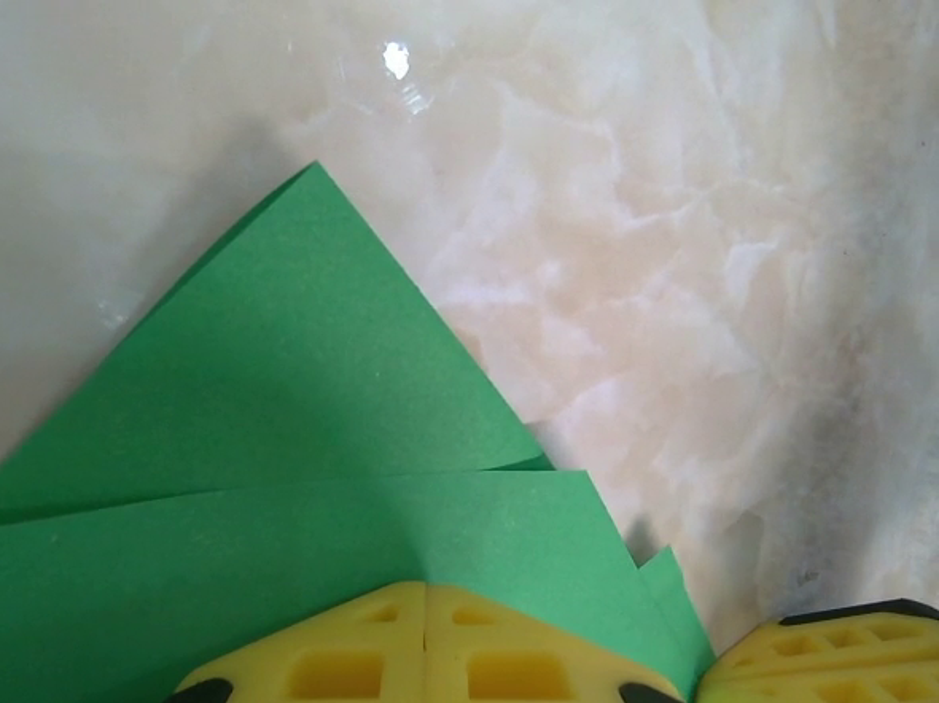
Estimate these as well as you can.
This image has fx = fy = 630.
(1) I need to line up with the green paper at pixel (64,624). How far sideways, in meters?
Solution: Left 0.037 meters.
